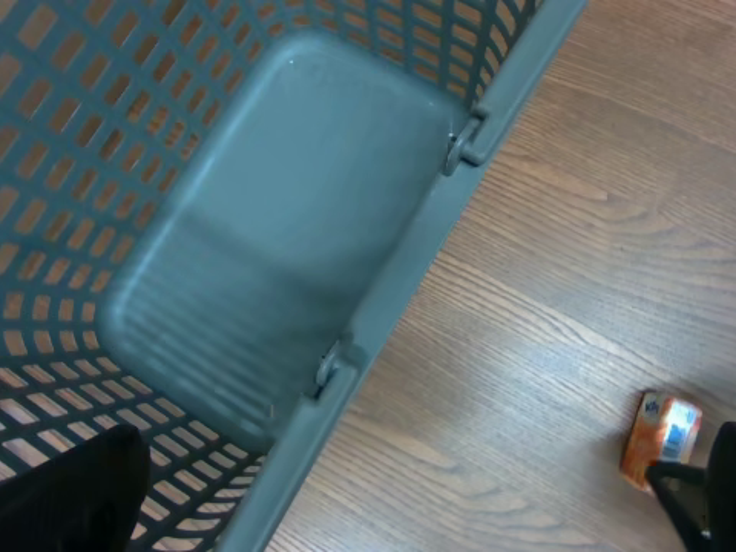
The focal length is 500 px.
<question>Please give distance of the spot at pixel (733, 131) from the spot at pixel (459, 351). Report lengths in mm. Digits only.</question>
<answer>332</answer>
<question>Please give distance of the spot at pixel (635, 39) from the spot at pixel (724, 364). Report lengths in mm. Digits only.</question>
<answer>320</answer>
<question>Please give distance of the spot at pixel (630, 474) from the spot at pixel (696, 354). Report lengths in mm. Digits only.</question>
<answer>121</answer>
